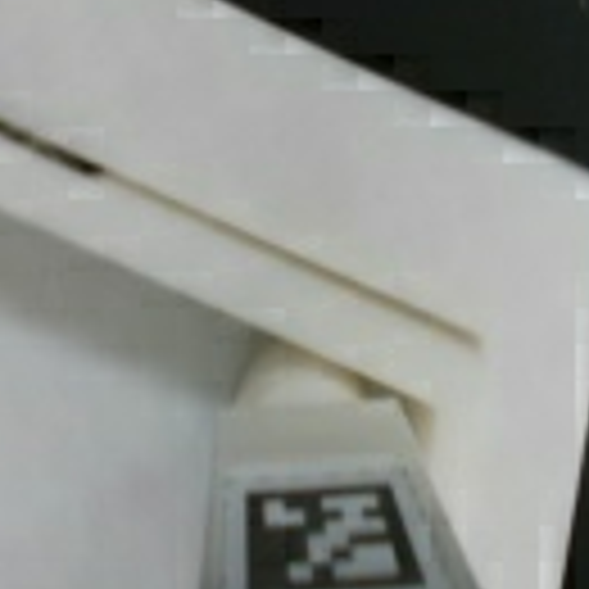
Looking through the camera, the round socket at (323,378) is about 4.9 inches away.
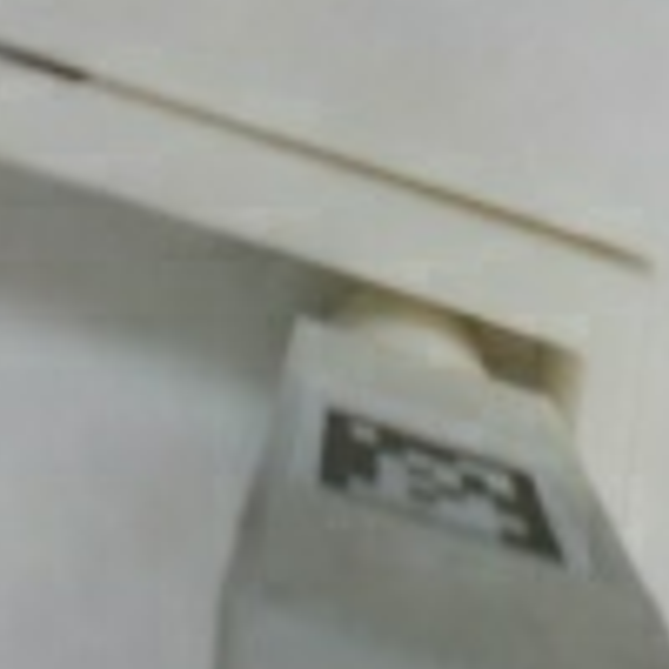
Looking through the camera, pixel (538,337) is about 5.0 inches away.
